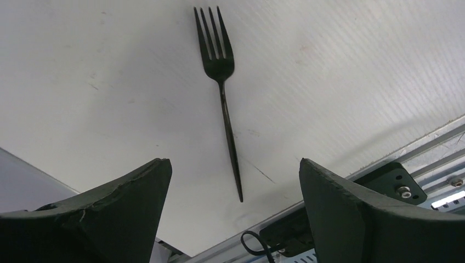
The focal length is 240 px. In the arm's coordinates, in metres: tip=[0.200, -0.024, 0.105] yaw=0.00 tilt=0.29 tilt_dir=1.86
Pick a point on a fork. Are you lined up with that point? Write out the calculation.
Fork: pixel (218, 65)
Going straight down, the gripper lands at: (242, 100)
Gap right in the picture ≈ -0.021 m
Gap up in the picture ≈ 0.034 m
Picture right, in the arm's axes = (cos(yaw), sin(yaw)) = (cos(0.00), sin(0.00)) = (1.000, 0.000)
Picture up, in the arm's axes = (-sin(yaw), cos(yaw)) = (0.000, 1.000)
Move = gap right × picture right + gap up × picture up = -0.021 × (1.000, 0.000) + 0.034 × (0.000, 1.000) = (-0.021, 0.034) m
New position = tip + move = (0.200, -0.024) + (-0.021, 0.034) = (0.179, 0.010) m
Distance to move = √((-0.021)² + 0.034²) = 0.040 m
Lined up (within 0.02 m)? 0.040 ≥ 0.02, so no
